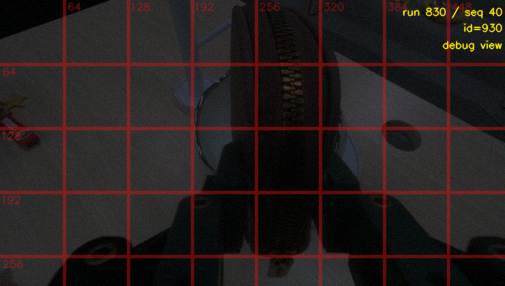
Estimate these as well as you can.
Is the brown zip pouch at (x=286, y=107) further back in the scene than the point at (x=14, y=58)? No.
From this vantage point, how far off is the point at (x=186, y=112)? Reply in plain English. 34 centimetres, roughly.
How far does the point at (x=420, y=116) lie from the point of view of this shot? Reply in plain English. Maybe 35 centimetres.
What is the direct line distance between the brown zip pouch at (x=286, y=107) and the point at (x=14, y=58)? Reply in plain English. My estimate is 50 centimetres.
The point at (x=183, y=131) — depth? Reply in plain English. I'd estimate 32 centimetres.
